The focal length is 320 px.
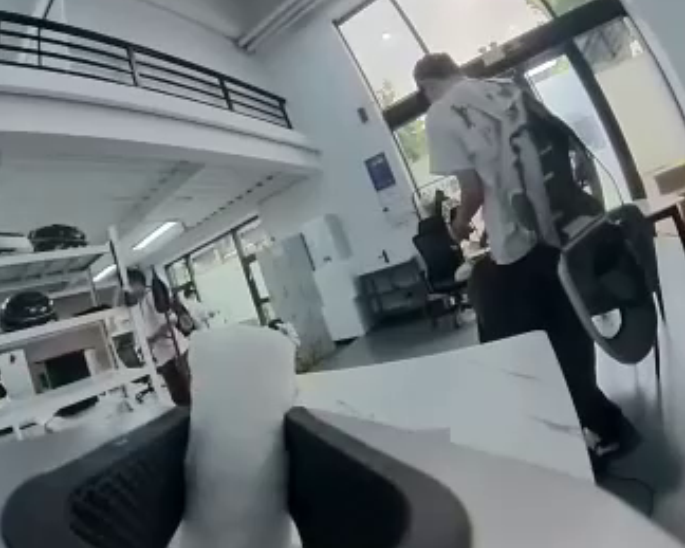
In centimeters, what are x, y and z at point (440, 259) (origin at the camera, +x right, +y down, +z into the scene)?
(108.4, -15.5, 362.2)

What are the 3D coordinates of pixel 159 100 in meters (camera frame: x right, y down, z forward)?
(-1.397, -1.414, 2.057)

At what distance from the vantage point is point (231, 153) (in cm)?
282.3

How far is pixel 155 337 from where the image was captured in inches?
82.91

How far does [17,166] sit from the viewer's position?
5.314 feet

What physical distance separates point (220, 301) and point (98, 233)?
2513 mm

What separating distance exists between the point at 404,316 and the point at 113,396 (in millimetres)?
3412

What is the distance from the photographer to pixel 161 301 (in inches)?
80.44

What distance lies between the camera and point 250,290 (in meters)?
5.277

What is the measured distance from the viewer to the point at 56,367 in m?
1.717

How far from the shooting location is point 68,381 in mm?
1769

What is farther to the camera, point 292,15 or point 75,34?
point 292,15

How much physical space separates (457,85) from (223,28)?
455.2 cm

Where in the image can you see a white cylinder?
(235, 475)

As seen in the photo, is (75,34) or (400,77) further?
(400,77)

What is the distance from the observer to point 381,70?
400.6 centimetres

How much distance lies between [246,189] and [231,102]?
1613 mm

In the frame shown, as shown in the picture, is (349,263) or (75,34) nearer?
(75,34)
